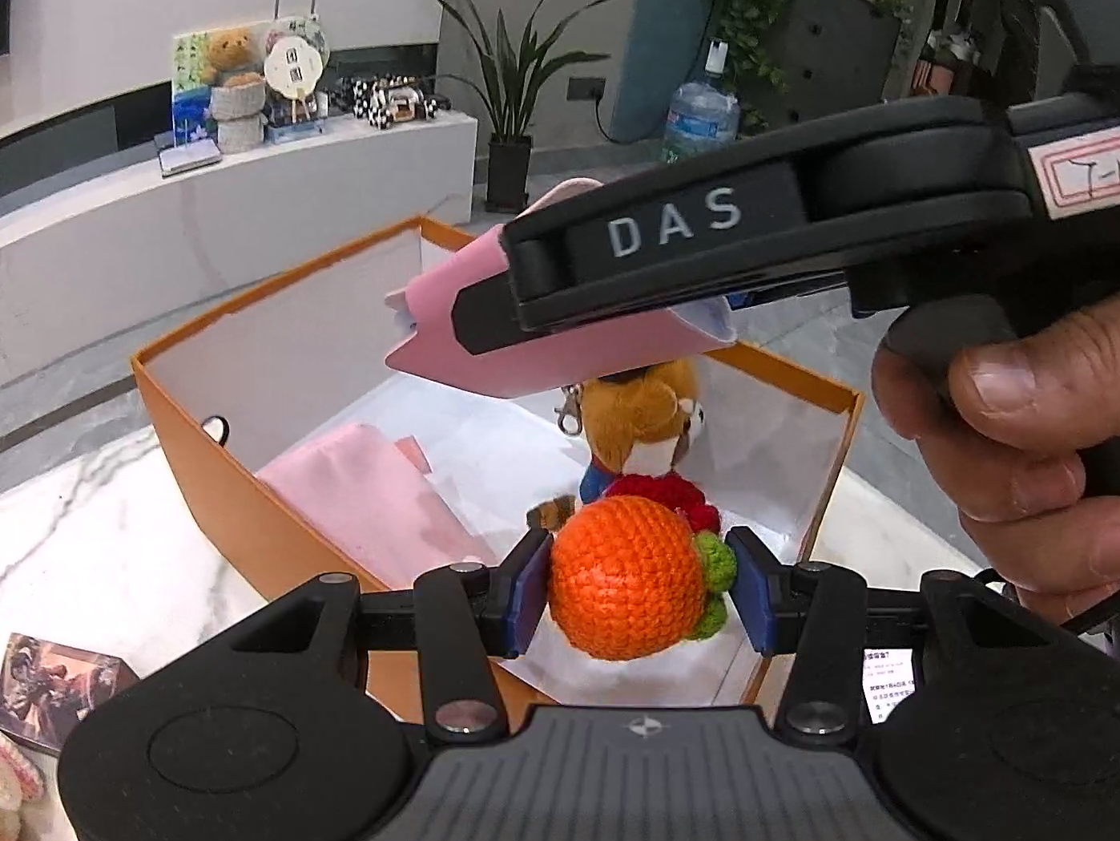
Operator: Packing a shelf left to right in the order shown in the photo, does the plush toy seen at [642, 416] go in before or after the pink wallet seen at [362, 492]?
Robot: after
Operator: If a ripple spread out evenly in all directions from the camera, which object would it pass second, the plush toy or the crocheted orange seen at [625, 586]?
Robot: the plush toy
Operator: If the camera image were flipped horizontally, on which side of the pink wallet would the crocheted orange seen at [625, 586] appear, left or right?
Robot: left
